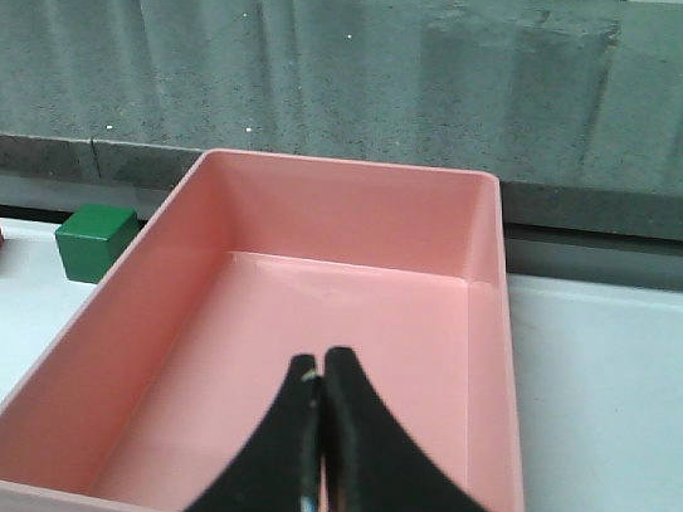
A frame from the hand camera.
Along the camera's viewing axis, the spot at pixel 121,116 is 57.5 centimeters out.
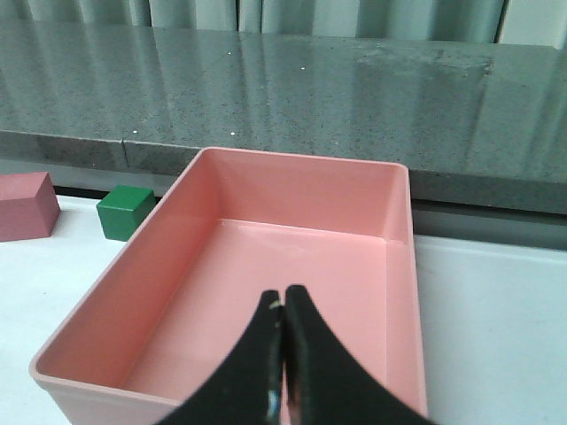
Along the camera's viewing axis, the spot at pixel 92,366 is 32.7 centimeters out.
